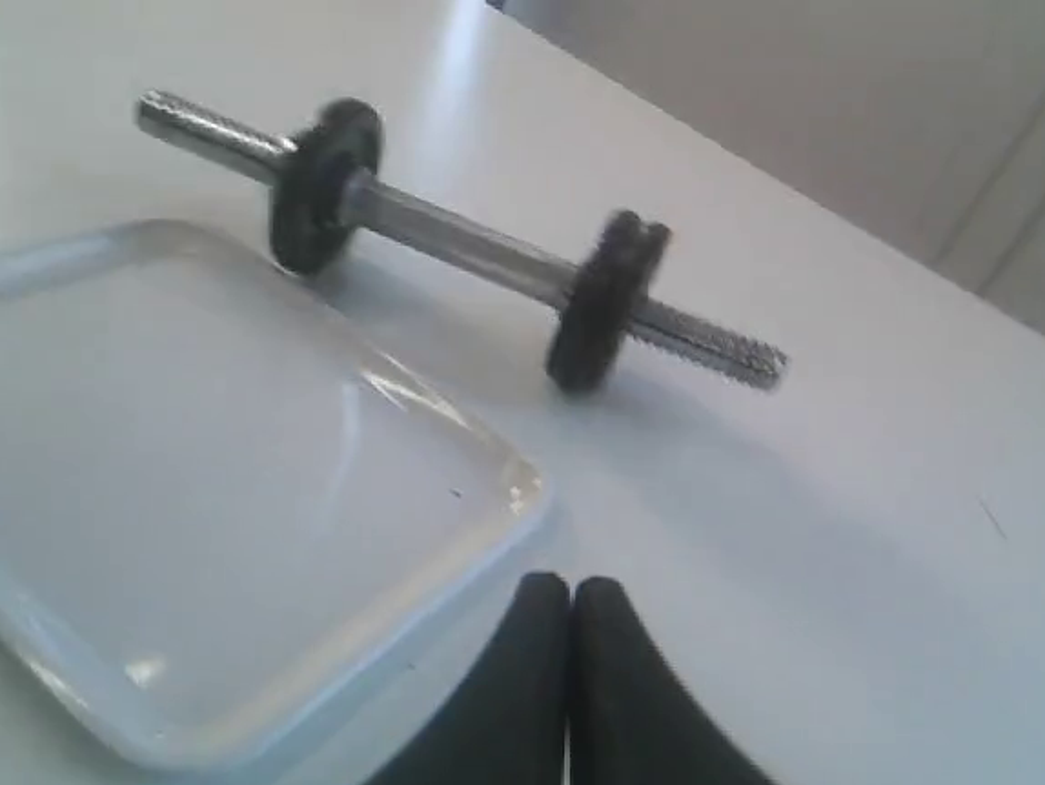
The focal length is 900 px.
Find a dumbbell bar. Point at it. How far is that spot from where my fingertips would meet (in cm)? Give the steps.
Where the fingertips would meet: at (585, 652), depth ≈ 12.0 cm
Dumbbell bar: at (323, 168), depth ≈ 40.5 cm
Ahead = object depth - fingertip depth = 40.5 - 12.0 = 28.5 cm
Right of the fingertips ≈ -11.4 cm
Down from the fingertips ≈ -13.8 cm
Straight-line distance = sqrt(ahead^2 + right^2 + down^2) = sqrt(28.5^2 + (-11.4)^2 + (-13.8)^2) = 33.7 cm
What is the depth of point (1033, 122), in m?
0.857
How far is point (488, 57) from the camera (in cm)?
75.3
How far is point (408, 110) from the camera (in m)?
0.630
